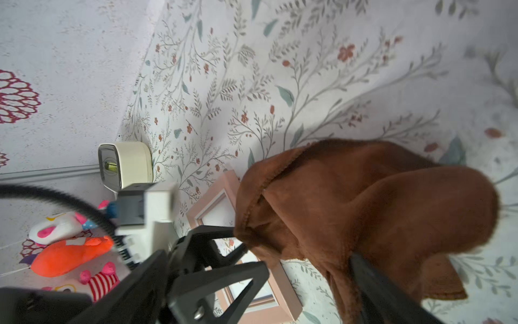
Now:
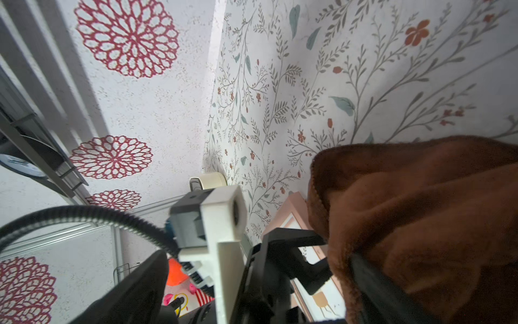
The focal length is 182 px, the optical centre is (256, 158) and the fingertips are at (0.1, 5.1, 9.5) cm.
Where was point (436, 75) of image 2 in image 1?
[351, 88]
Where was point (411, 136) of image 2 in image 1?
[329, 131]
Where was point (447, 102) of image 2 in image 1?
[354, 110]
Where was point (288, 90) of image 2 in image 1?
[239, 69]
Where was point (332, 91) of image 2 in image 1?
[279, 81]
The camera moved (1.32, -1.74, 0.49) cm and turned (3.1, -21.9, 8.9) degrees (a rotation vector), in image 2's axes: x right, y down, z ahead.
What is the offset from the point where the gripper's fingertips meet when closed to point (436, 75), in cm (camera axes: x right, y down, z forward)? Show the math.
Same point in image 1: (351, 88)
Lens distortion: small
Without the rotation = (351, 88) rotated by (-3.1, 21.9, -8.9) degrees = (446, 53)
Disparity in y = 53 - 75 = -22 px
Pixels from centre = 53 - 158 = -105 px
Depth = (focal length * move down - pixels from centre * move ahead) / disparity = (182 * (-1.74) - (-105) * 0.49) / (-22) = (-316.68 - (-51.45)) / (-22) = -265.23 / (-22) = 12.1 cm
Right of the camera ≈ 12.1 cm
Down from the camera ≈ -5.2 cm
Offset = (right, down, depth) - fingertips = (12.1, -5.2, 12.1) - (0.1, 5.1, 9.5) = (12.0, -10.3, 2.6) cm
If I closed now, would that point be between the fingertips? no
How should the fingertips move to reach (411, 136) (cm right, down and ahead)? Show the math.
Same point in image 1: (329, 131)
Lens distortion: small
Without the rotation = (329, 131) rotated by (-3.1, 21.9, -8.9) degrees = (422, 115)
Disparity in y = 115 - 136 = -21 px
Pixels from centre = 115 - 158 = -43 px
Depth = (focal length * move down - pixels from centre * move ahead) / disparity = (182 * (-1.74) - (-43) * 0.49) / (-21) = (-316.68 - (-21.07)) / (-21) = -295.61 / (-21) = 14.1 cm
Right of the camera = (x - centre x) * depth / focal length = (411 - 256) * 14.1 / 182 = 12.0 cm
Down from the camera = (y - centre y) * depth / focal length = (136 - 158) * 14.1 / 182 = -1.7 cm
Offset = (right, down, depth) - fingertips = (12.0, -1.7, 14.1) - (0.1, 5.1, 9.5) = (11.9, -6.8, 4.6) cm
If I closed now, would that point be between the fingertips? no
